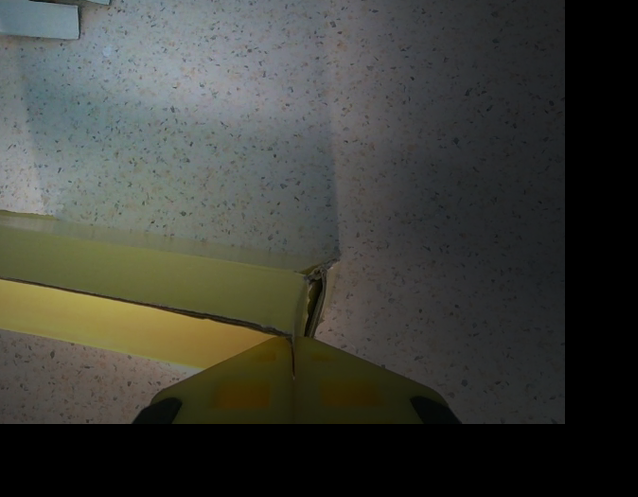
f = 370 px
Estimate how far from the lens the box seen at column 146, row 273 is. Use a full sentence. The depth at the box seen at column 146, row 273 is 10.4 cm.
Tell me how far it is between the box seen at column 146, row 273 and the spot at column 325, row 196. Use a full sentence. Measured in 3D, the distance from the box seen at column 146, row 273 to the spot at column 325, row 196 is 15.1 cm.
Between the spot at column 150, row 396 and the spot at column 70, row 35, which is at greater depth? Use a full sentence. Comparing how far the spot at column 150, row 396 and the spot at column 70, row 35 are from the camera, the farther is the spot at column 70, row 35.
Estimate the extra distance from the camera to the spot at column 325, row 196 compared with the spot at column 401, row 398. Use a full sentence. The distance from the camera to the spot at column 325, row 196 minus the distance to the spot at column 401, row 398 comes out to 17.6 cm.
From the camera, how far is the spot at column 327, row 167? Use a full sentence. The distance between the lens and the spot at column 327, row 167 is 23.8 cm.
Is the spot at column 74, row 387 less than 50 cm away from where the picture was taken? Yes.
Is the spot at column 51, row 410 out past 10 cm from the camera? Yes.
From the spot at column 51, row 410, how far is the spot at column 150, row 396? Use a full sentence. The segment joining the spot at column 51, row 410 and the spot at column 150, row 396 has a length of 7.6 cm.
